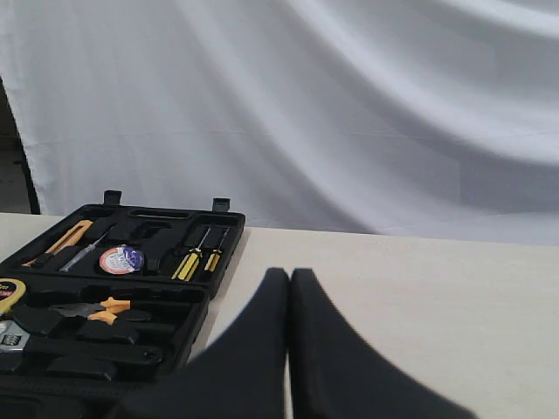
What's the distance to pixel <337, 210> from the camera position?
110.4 cm

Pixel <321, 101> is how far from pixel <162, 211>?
49.2 cm

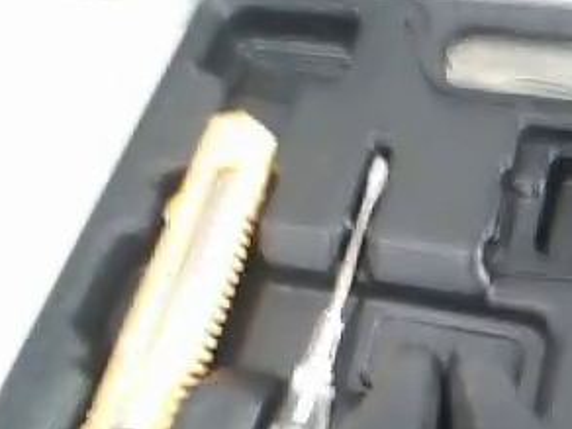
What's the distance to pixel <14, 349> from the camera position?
29.4 cm

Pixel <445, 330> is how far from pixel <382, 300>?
1.9 cm

